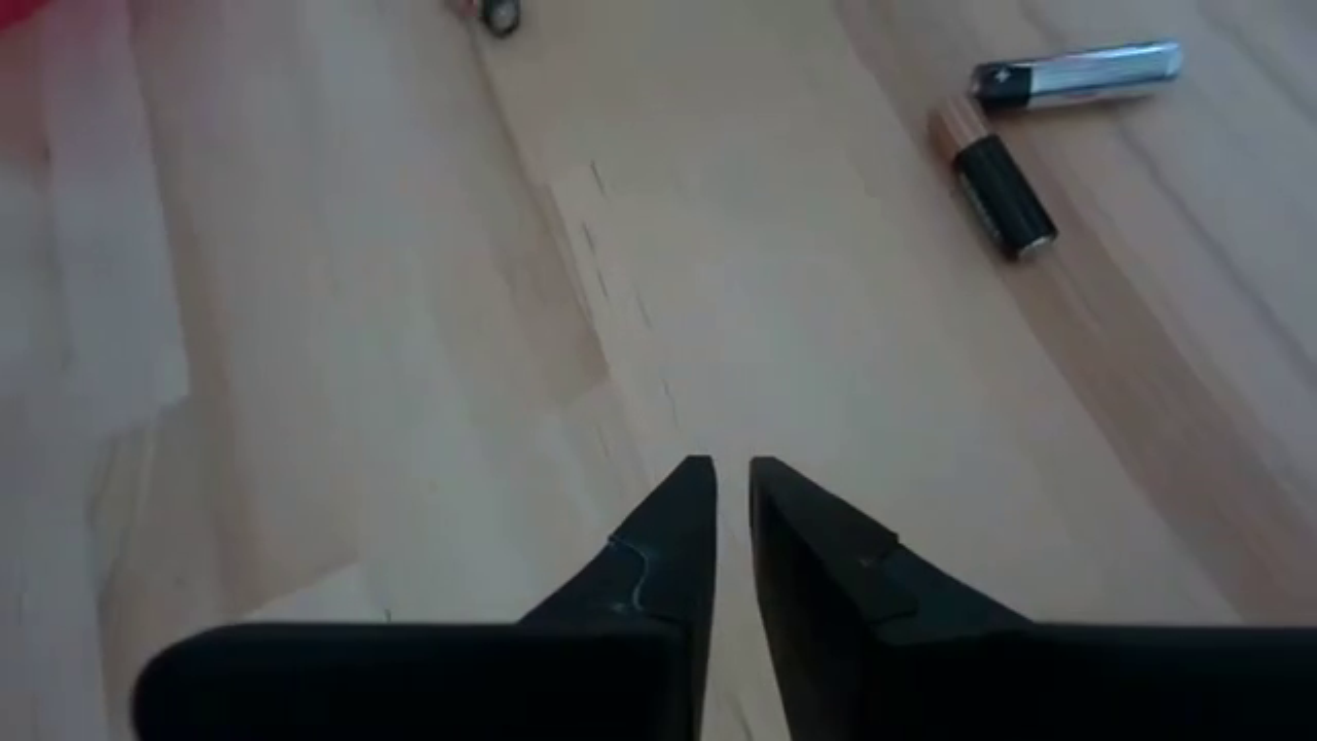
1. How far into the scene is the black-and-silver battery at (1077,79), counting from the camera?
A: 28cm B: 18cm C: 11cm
B: 18cm
